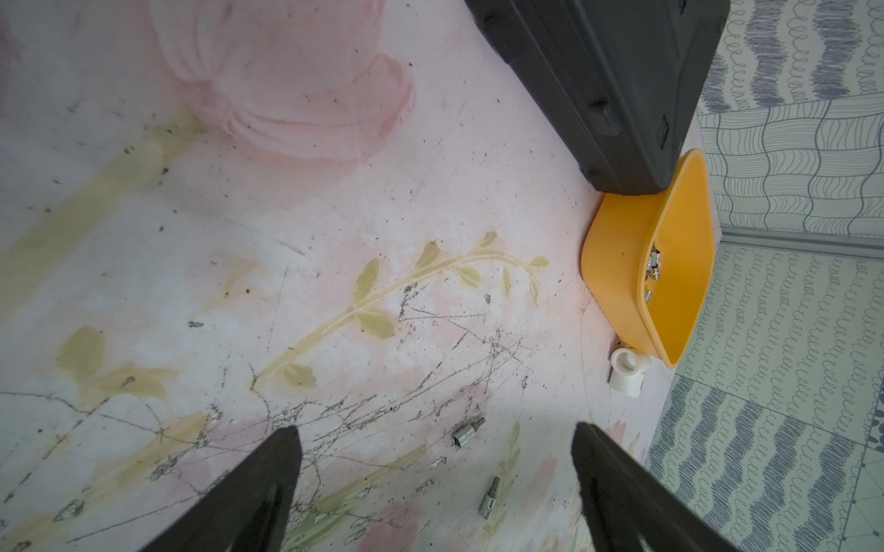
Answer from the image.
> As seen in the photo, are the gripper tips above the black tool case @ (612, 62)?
no
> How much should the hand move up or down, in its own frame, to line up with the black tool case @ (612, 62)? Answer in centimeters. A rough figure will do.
up 11
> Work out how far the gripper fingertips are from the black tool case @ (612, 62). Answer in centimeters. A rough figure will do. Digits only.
21
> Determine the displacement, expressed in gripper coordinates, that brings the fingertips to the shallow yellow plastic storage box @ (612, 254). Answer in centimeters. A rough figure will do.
right 16, then down 3, then forward 20
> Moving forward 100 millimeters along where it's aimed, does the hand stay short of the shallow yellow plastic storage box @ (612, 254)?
yes
